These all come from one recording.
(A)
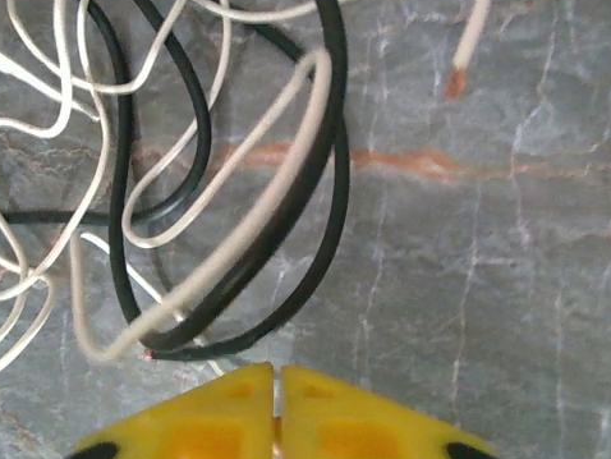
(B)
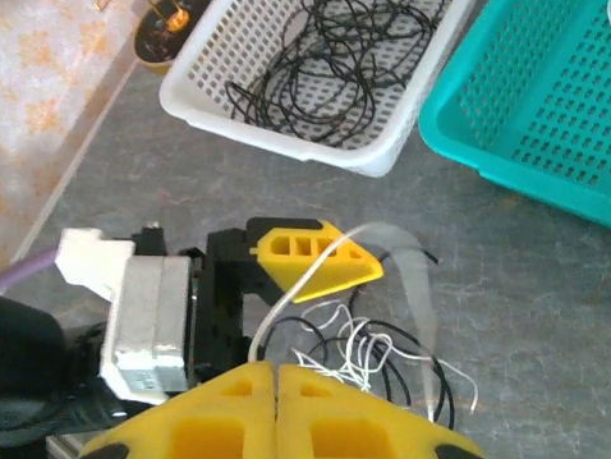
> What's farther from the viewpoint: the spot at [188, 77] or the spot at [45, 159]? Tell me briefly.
The spot at [45, 159] is further.
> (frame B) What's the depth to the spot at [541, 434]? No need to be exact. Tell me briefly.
That's 36 cm.
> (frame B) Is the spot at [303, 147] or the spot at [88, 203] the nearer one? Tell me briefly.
That would be the spot at [303, 147].
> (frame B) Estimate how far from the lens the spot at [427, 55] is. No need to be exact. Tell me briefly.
Depth: 39 cm.
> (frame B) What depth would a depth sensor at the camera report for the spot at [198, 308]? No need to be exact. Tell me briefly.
I'd say 23 cm.
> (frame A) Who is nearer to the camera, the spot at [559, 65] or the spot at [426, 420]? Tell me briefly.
Looks like the spot at [426, 420].
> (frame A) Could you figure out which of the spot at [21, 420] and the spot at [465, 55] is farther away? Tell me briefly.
That would be the spot at [21, 420].
